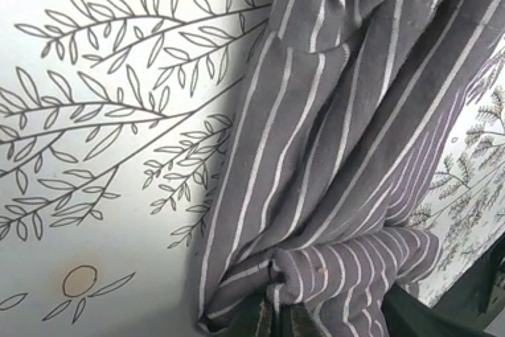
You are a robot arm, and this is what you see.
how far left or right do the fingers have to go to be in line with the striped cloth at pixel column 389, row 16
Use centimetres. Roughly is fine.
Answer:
Right 2 centimetres.
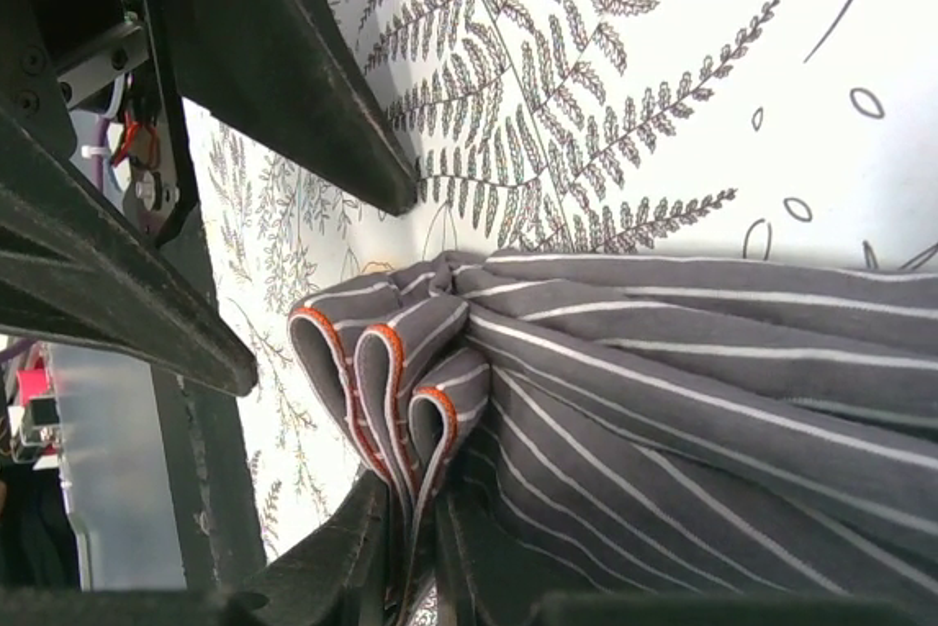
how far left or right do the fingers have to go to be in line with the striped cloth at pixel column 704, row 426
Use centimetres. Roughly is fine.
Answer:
Right 5 centimetres.
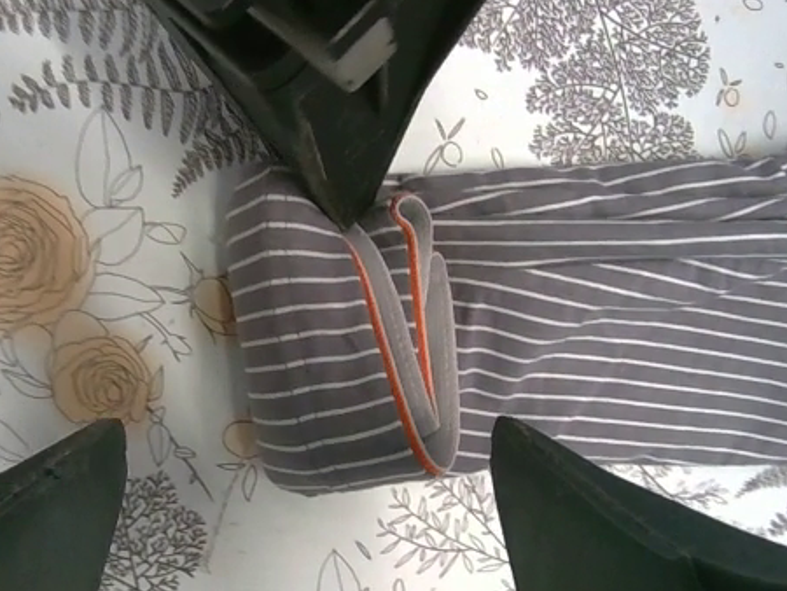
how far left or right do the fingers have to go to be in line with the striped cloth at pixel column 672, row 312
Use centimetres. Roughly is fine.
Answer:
Right 11 centimetres.
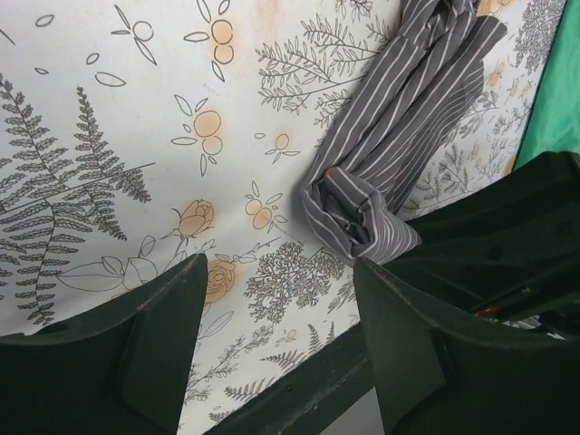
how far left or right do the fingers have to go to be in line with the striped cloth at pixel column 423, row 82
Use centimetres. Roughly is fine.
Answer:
Right 9 centimetres.
